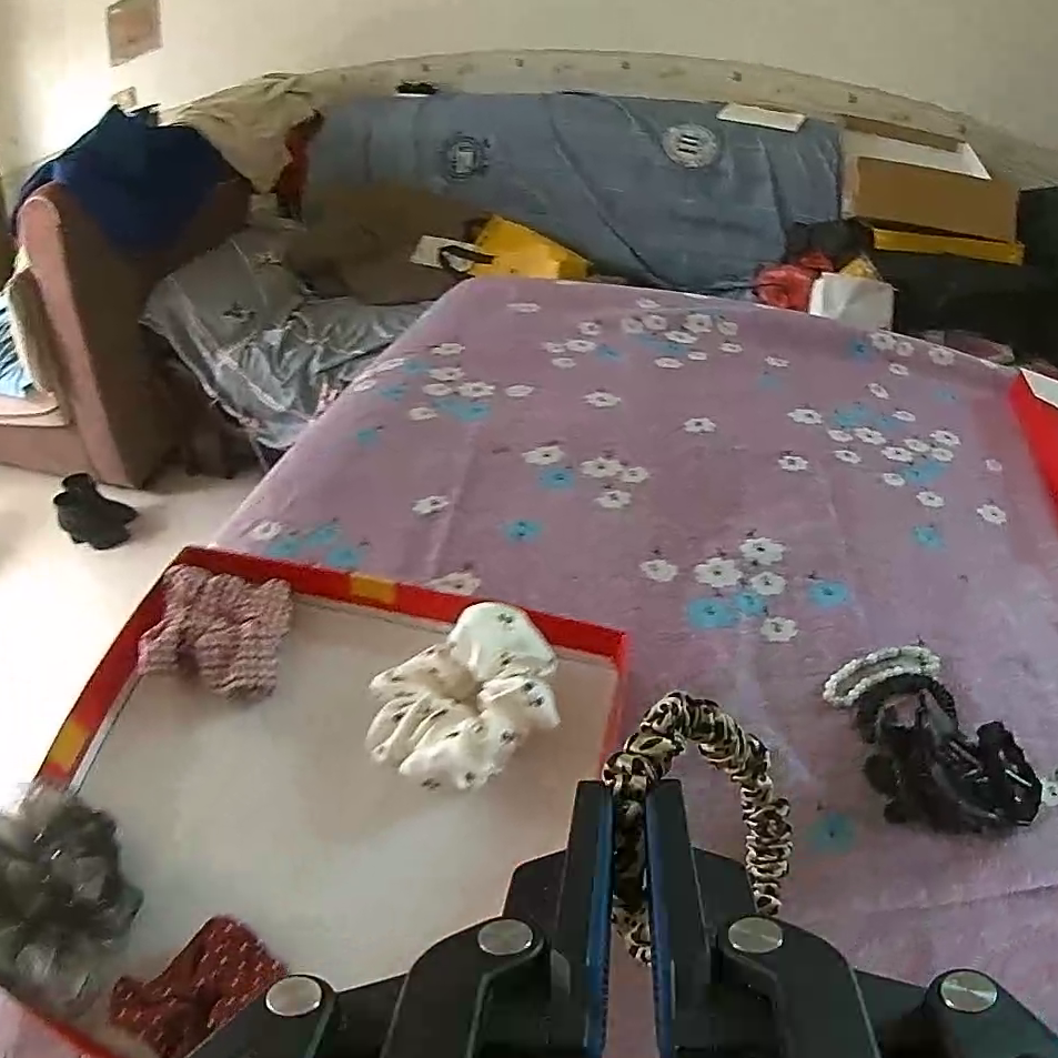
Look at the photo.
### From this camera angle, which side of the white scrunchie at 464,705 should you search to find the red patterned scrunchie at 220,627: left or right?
Left.

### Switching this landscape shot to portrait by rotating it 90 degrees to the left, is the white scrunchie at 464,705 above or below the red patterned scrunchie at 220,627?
Above.

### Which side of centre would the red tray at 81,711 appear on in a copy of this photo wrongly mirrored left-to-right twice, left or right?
Left.

